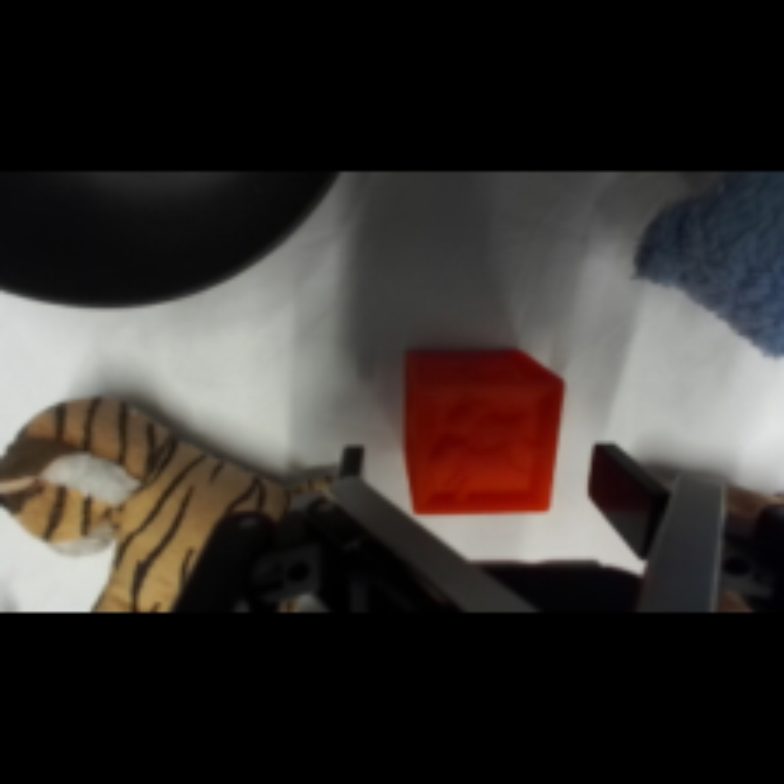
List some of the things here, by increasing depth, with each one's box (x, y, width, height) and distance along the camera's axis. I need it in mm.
- blue cloth: [637, 172, 147, 185], 123 mm
- black bowl: [0, 172, 336, 136], 156 mm
- tiger plush toy: [0, 399, 326, 213], 160 mm
- red block: [406, 350, 158, 164], 163 mm

